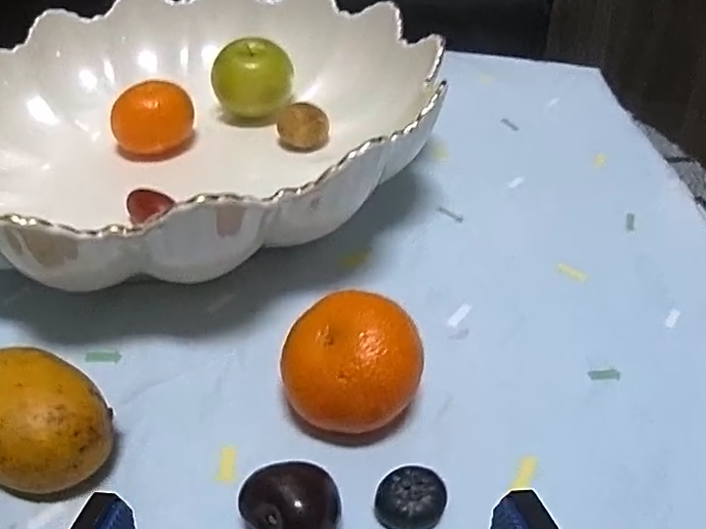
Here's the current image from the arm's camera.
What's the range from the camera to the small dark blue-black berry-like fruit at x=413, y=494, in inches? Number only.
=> 7.1
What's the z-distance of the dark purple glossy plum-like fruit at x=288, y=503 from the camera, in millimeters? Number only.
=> 169
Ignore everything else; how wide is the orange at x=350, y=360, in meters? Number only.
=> 0.044
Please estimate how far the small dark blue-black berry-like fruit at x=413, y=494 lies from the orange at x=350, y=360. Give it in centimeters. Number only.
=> 4.4
